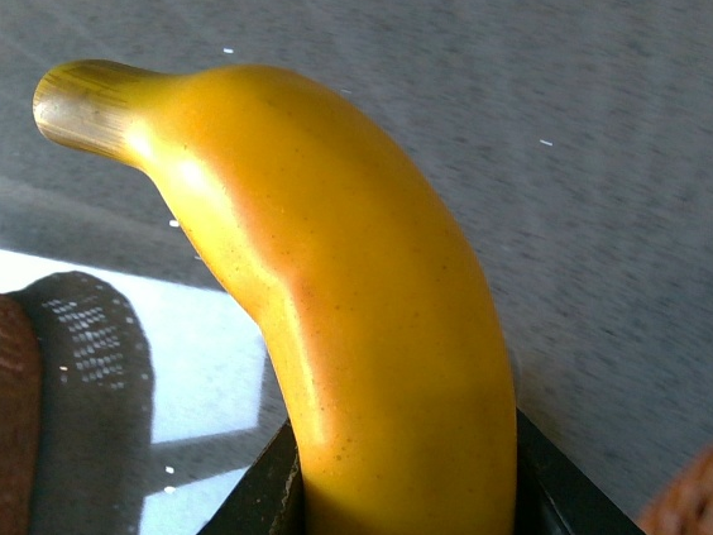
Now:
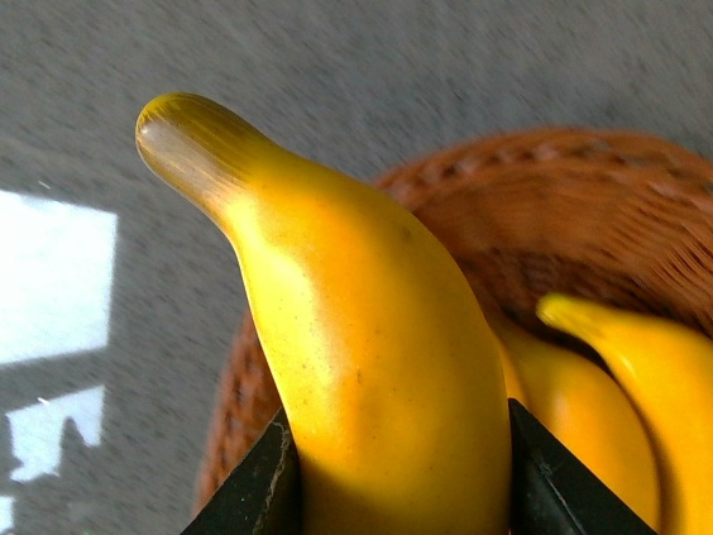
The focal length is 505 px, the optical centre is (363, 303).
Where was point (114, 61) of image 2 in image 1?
hidden
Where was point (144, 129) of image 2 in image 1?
moved
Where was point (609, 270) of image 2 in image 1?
out of view
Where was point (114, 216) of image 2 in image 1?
hidden
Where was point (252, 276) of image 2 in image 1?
moved
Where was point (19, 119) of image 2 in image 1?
hidden
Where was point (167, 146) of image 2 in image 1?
moved
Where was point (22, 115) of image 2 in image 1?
hidden
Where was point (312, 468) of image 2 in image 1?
moved
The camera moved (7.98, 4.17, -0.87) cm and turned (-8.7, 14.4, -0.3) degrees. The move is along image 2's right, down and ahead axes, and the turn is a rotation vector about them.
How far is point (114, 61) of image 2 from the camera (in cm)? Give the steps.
In image 1: hidden, so can't triangulate
Estimated depth ≈ 27.3 cm
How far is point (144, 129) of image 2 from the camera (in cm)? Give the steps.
In image 1: it moved, so can't triangulate
Estimated depth ≈ 9.3 cm
